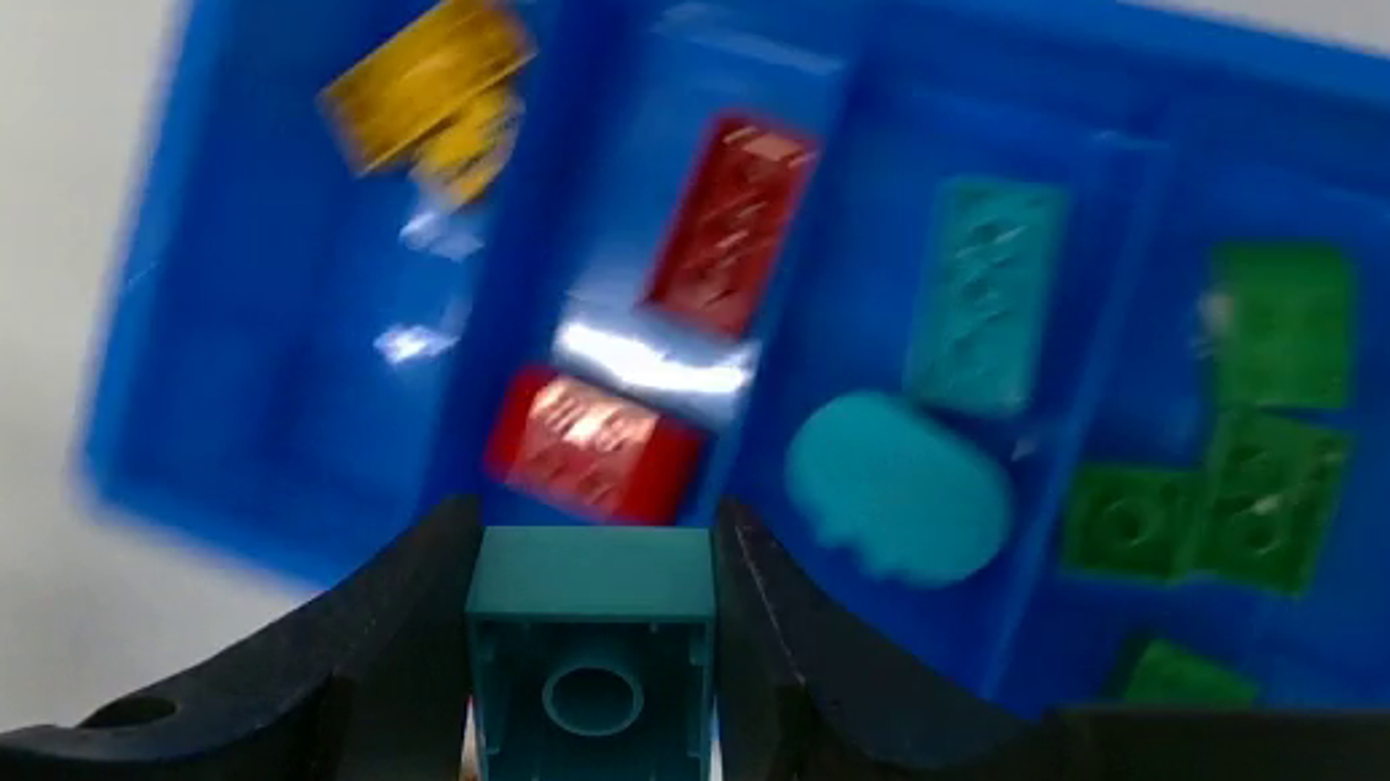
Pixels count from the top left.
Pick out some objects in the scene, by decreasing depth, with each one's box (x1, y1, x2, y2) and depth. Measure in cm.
yellow toy block: [413, 86, 521, 209], 32.0 cm
red toy block: [647, 115, 816, 338], 31.3 cm
red toy block: [486, 365, 703, 526], 30.7 cm
green toy block: [1063, 464, 1202, 582], 29.6 cm
turquoise round toy block: [786, 392, 1014, 588], 29.3 cm
green toy block: [1210, 242, 1355, 411], 28.7 cm
green toy block: [1194, 411, 1350, 596], 28.7 cm

